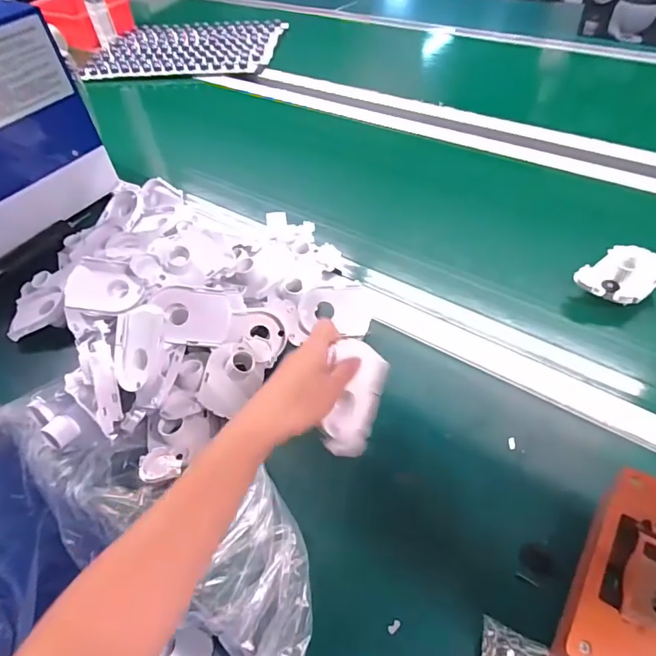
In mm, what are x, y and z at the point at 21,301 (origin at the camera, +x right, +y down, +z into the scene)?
(-400, -35, 613)

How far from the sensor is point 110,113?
1216 millimetres

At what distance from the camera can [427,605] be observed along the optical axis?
1.256 ft

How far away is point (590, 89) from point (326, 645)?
1501mm

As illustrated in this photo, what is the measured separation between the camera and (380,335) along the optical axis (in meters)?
0.56

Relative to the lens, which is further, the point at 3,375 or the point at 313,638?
the point at 3,375

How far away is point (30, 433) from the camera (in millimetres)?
498

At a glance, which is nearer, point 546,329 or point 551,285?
point 546,329

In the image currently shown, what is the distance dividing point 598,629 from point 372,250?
20.59 inches

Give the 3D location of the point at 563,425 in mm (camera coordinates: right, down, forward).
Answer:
(234, 96, 468)

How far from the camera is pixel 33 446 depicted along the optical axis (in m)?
0.50

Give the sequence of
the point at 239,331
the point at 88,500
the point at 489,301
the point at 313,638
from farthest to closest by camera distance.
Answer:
the point at 489,301 → the point at 239,331 → the point at 88,500 → the point at 313,638

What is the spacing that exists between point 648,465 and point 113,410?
1.684 feet

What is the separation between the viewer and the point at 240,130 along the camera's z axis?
1109 mm

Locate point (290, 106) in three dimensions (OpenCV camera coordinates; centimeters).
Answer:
(-8.6, -51.1, 108.6)

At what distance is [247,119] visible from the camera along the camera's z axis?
1.10 m

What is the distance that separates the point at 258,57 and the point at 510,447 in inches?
41.86

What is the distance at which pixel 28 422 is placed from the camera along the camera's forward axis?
0.50m

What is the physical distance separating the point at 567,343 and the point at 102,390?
51.3cm

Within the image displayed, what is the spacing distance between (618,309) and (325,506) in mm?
436

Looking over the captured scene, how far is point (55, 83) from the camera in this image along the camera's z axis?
2.106ft

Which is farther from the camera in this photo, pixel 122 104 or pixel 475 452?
pixel 122 104

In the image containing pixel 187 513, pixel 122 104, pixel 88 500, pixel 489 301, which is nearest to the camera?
pixel 187 513
